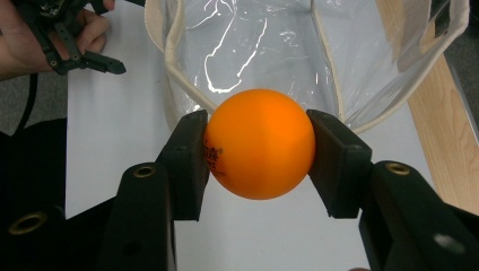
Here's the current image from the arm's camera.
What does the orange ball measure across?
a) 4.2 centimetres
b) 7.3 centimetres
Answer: a
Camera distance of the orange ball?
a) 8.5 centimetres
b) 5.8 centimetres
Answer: a
